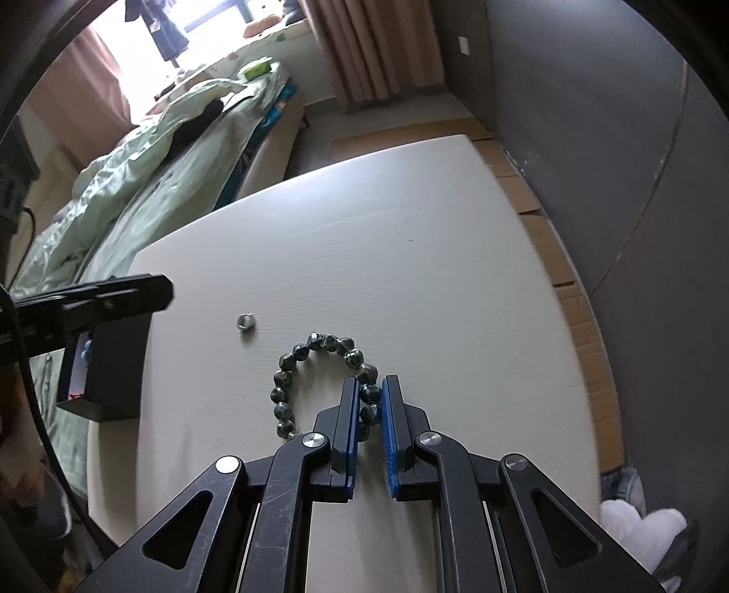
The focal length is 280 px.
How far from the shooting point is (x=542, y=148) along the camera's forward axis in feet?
1.819

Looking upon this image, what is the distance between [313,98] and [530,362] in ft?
5.827

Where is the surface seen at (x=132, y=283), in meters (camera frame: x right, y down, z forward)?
(-0.116, -0.015, 0.101)

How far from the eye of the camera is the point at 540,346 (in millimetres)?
115

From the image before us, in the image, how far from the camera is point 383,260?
0.166 m

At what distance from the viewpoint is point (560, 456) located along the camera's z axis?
0.089 meters

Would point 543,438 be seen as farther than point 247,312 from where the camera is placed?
No

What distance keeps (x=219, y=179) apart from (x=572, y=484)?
28.52 inches

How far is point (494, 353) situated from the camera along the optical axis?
12.2cm

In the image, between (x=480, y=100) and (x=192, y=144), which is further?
(x=480, y=100)

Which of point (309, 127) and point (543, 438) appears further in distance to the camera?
point (309, 127)

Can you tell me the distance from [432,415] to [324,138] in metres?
1.427

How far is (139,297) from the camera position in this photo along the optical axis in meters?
0.102

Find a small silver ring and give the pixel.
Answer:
(246, 323)

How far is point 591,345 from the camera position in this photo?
18.81 inches

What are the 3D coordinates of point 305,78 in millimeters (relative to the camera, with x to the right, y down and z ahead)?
(-353, -1322, 1132)

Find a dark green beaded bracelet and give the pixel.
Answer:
(315,370)

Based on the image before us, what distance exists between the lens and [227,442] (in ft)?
0.456

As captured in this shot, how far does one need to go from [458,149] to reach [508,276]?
131 millimetres

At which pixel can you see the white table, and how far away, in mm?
(364, 255), 172 mm
